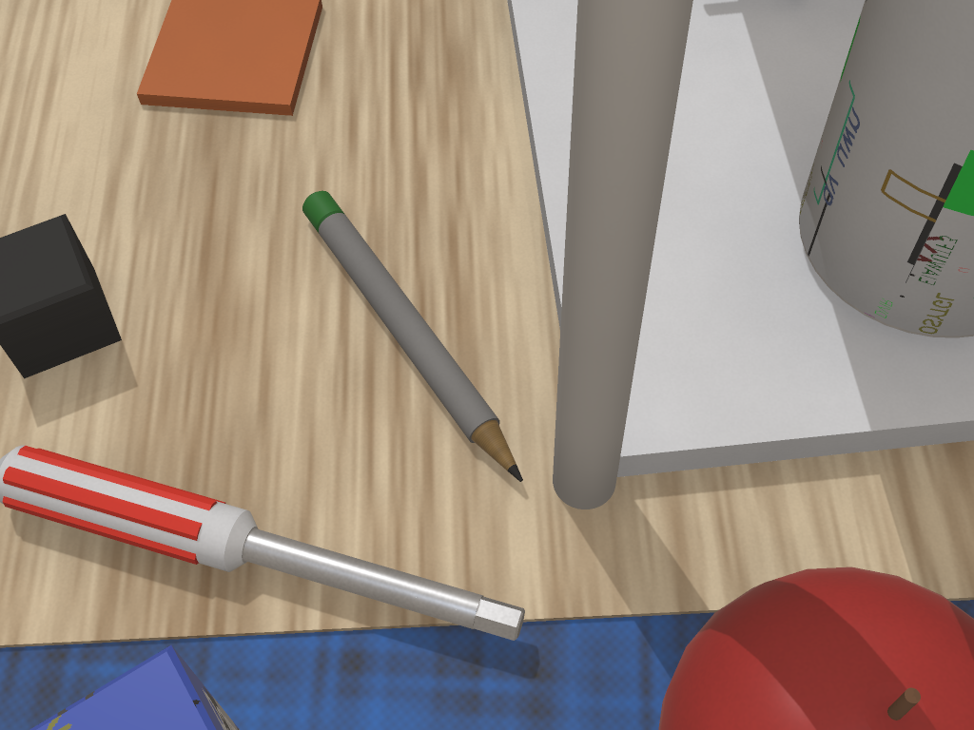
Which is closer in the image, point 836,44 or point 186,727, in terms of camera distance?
point 186,727

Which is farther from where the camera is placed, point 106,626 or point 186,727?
point 106,626

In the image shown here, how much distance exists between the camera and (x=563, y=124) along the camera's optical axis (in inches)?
13.20

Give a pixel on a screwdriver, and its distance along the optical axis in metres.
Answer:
(221, 536), 0.268 metres

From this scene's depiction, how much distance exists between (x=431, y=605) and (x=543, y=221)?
4.67 inches

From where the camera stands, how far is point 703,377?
0.291 meters

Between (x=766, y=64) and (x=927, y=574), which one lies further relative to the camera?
(x=766, y=64)

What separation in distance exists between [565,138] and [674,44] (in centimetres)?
17.4

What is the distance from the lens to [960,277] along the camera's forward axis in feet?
0.882

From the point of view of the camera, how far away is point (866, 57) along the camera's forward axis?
0.818ft

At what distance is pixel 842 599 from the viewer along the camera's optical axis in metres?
0.211

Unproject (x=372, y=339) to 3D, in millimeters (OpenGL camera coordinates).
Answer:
(-30, 7, -312)

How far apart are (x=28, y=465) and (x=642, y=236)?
0.164 metres

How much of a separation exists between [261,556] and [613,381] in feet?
0.309

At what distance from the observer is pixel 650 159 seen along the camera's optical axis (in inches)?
7.01

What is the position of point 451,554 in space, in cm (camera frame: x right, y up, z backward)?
(-0.9, -4.5, -28.0)

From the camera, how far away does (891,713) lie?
193 mm

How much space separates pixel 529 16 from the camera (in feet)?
1.176
